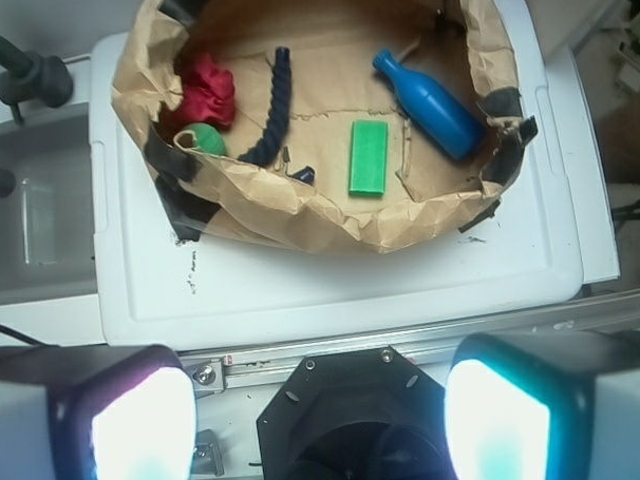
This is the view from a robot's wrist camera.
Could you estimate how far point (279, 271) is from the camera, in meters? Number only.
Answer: 0.293
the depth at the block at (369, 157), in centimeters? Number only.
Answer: 29.0
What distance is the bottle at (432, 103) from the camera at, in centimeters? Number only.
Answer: 27.4
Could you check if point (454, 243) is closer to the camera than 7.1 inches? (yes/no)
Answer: No.
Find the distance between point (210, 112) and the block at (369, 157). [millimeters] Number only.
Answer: 132
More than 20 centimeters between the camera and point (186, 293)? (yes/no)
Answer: Yes.
